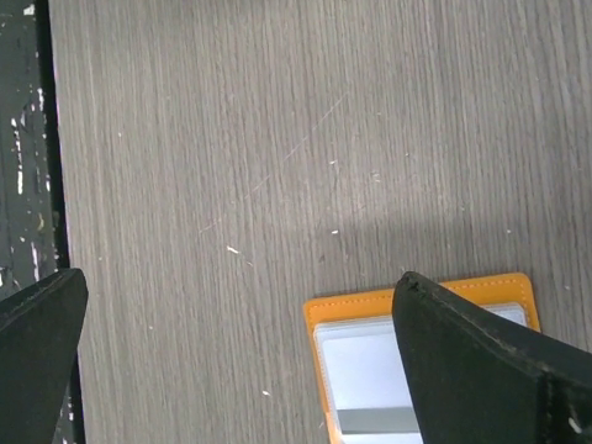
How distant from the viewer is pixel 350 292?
0.268 metres

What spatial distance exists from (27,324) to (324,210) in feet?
0.589

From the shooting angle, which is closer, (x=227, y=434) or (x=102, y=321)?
(x=227, y=434)

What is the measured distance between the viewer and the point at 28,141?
0.330 meters

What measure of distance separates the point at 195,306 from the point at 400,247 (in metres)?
0.118

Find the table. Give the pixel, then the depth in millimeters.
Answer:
(284,101), 274 millimeters

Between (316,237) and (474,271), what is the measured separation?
0.247ft

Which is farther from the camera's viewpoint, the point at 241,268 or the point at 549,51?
the point at 241,268

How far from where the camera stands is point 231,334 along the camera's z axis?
291 mm

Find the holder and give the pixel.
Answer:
(347,308)

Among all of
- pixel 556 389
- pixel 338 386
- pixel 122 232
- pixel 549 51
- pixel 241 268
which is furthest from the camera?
pixel 122 232

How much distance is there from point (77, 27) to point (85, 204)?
108mm

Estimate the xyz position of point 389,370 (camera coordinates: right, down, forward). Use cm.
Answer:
(4.2, 6.9, 25.2)

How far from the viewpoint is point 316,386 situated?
0.907 feet

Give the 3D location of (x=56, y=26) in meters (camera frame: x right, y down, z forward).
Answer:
(-0.150, -0.123, 0.319)

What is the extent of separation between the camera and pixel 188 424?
30.3 cm

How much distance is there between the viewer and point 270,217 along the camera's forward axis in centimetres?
28.0

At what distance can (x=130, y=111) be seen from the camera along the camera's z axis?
30.5cm

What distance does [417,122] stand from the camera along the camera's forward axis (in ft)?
0.831
